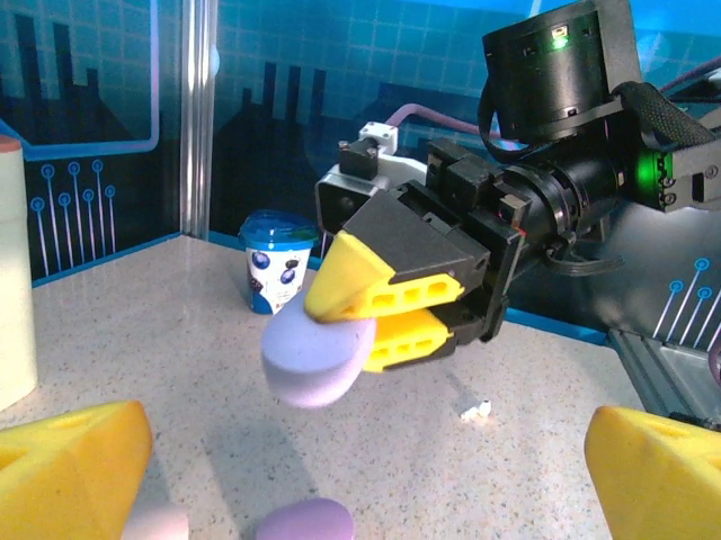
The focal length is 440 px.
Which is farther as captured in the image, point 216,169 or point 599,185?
point 216,169

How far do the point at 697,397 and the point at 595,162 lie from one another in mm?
440

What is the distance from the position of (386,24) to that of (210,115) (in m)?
0.33

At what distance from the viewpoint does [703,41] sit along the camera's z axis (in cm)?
53.6

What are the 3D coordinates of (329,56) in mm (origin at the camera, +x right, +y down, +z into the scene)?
(-48, -328, 673)

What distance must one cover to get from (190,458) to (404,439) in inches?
6.81

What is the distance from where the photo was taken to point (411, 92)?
25.74 inches

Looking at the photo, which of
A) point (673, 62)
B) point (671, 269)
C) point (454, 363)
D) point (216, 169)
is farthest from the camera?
point (216, 169)

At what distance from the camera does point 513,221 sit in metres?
0.19

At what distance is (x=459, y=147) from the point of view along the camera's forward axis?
211 millimetres

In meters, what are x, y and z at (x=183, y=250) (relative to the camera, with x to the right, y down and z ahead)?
(-0.283, -0.030, 0.699)

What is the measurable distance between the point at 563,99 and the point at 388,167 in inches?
3.83

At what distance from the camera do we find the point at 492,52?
23.2cm

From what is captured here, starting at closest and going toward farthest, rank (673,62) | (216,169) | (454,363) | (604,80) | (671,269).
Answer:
(604,80)
(454,363)
(673,62)
(671,269)
(216,169)

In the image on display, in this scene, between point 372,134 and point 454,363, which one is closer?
point 372,134

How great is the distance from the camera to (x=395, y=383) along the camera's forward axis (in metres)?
0.45

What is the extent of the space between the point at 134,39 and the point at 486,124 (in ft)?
1.90

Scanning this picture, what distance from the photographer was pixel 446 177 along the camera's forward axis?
0.20m

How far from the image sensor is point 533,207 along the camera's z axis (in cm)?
21.4

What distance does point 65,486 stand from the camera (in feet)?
0.22

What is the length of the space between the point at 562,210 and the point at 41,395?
1.356ft

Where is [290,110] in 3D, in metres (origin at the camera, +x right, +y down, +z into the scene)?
(-0.115, -0.260, 0.717)
